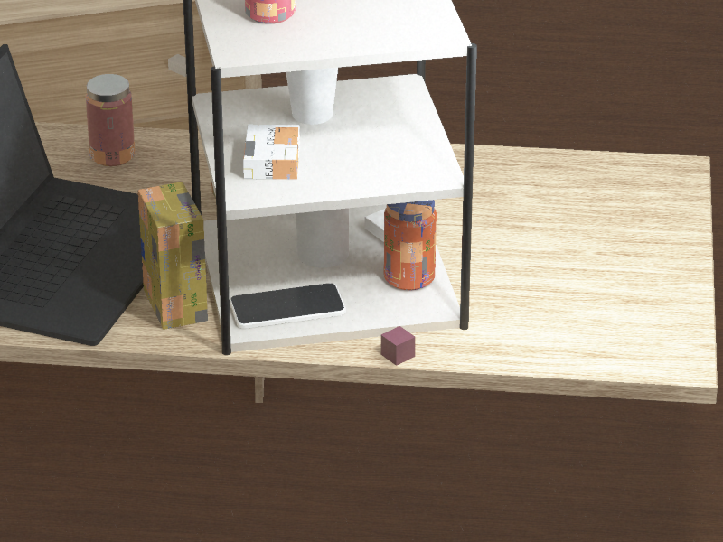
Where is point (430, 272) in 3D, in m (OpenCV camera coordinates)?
(0.093, 0.002, 3.311)

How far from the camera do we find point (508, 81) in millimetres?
5613

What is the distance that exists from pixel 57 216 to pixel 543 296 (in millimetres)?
703

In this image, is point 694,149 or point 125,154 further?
point 694,149

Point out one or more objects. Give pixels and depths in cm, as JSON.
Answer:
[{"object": "phone", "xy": [286, 305], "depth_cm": 327.3}, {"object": "jar", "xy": [409, 244], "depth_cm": 326.9}]

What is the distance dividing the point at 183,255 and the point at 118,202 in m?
0.326

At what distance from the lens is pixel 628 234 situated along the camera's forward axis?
3.458 m

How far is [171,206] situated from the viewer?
3216 mm

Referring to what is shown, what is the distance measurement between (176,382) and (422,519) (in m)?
0.613

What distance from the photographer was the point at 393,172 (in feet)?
10.425

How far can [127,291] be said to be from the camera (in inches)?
130.67

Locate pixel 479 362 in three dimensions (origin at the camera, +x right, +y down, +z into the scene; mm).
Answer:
(154, 120, 3203)

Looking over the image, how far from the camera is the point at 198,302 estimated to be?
3.259 m

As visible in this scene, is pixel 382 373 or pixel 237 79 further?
pixel 237 79

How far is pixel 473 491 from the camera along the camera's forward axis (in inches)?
172.37

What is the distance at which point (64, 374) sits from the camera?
15.332 ft

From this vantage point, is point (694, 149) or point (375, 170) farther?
point (694, 149)

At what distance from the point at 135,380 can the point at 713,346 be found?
1685mm
